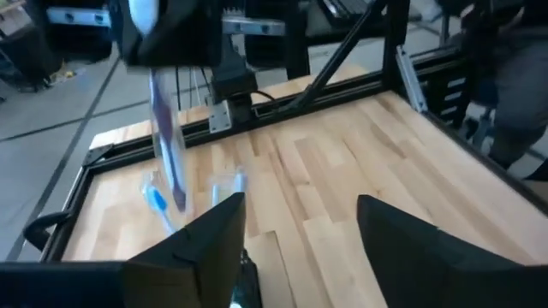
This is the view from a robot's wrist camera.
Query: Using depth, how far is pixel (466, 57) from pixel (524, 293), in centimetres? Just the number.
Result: 80.0
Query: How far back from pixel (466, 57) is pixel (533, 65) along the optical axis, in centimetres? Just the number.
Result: 32.8
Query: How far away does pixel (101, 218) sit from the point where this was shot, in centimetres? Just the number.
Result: 51.8
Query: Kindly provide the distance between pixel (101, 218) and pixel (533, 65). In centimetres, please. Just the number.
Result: 142.4
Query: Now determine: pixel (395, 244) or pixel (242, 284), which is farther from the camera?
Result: pixel (242, 284)
